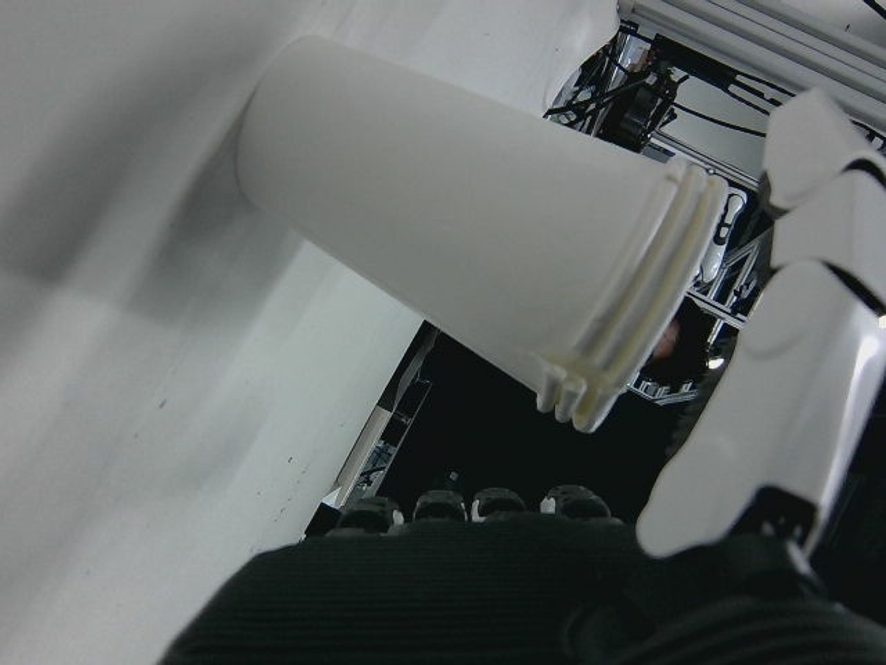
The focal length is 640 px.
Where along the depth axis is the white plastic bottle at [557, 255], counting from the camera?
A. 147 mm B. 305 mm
A
